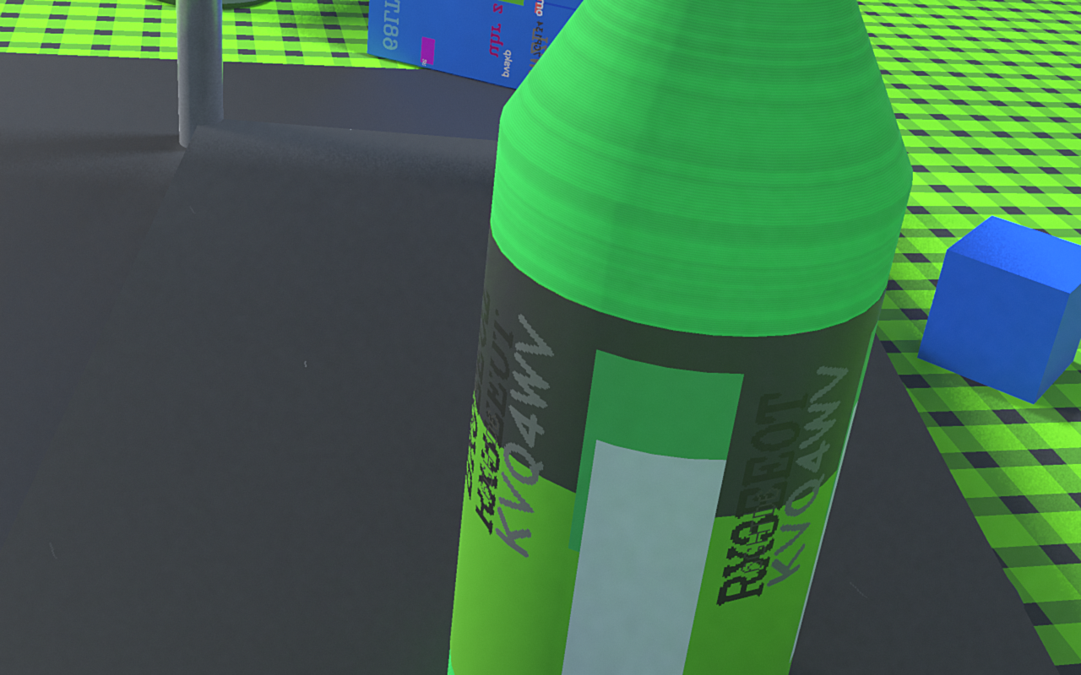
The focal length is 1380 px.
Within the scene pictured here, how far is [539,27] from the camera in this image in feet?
2.058

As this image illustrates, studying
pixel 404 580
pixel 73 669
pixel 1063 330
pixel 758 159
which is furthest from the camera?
pixel 1063 330

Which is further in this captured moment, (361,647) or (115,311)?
(115,311)

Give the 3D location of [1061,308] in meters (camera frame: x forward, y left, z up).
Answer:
(0.421, -0.159, 0.009)

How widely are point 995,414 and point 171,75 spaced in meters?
0.385

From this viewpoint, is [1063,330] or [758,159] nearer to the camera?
[758,159]

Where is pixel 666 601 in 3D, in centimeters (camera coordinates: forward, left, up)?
(22.7, -2.1, -4.3)

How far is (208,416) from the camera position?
362 millimetres

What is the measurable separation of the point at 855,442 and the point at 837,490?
2.6 centimetres

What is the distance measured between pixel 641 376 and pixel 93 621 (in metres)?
0.148

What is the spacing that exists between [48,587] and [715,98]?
0.189 metres

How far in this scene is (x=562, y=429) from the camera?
0.714ft

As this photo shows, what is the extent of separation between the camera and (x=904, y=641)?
0.312 m

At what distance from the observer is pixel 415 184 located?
1.673ft

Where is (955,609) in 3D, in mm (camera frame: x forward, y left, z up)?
(324, -98, -64)

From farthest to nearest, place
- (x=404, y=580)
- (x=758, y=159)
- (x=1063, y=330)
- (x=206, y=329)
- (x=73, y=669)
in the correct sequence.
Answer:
(x=1063, y=330) > (x=206, y=329) > (x=404, y=580) > (x=73, y=669) > (x=758, y=159)

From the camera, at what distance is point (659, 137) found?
0.640ft

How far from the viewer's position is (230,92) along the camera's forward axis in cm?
60.4

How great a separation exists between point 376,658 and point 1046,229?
1.260 feet

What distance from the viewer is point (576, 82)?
0.204 metres

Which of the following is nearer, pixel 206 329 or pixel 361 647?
pixel 361 647

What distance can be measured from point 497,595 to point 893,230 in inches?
3.65

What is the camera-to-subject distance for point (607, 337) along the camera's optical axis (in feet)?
0.677
